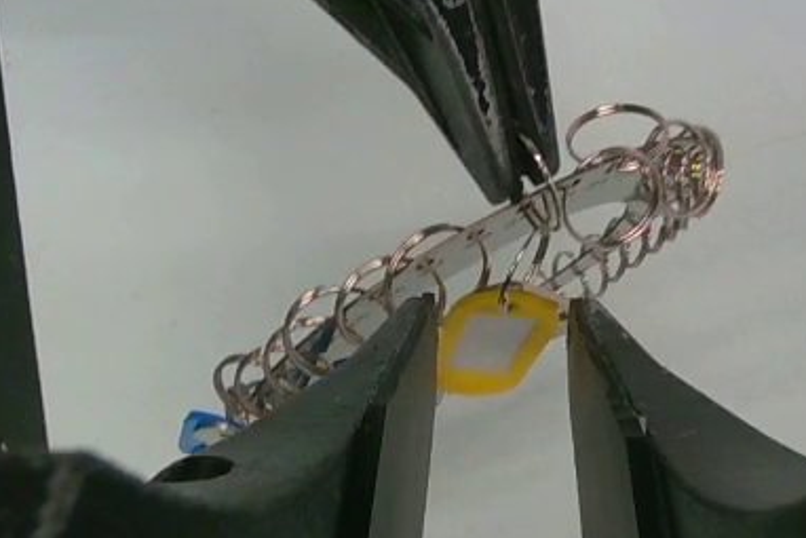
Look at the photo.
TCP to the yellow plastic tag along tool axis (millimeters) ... 10
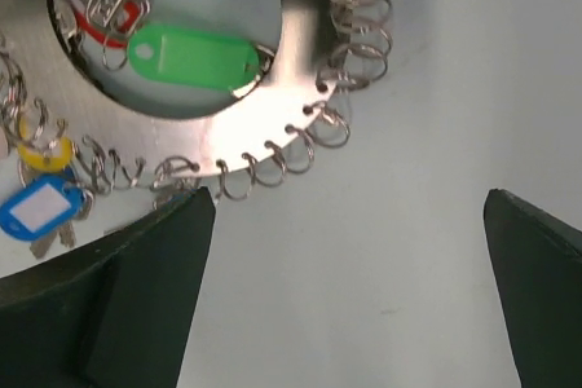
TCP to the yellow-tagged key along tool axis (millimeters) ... 53
